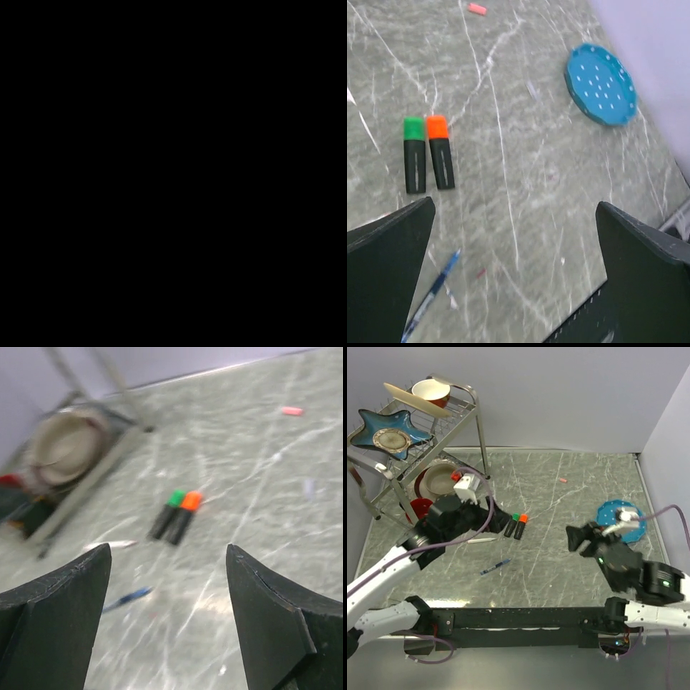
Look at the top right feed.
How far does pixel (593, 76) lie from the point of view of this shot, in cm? 60.6 cm.
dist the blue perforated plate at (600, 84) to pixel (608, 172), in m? 0.201 m.
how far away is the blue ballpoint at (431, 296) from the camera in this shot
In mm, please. 335 mm.
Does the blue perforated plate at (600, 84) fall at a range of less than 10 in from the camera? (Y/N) N.
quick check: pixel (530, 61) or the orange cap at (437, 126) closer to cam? The orange cap at (437, 126).
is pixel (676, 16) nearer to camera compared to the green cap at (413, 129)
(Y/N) N.
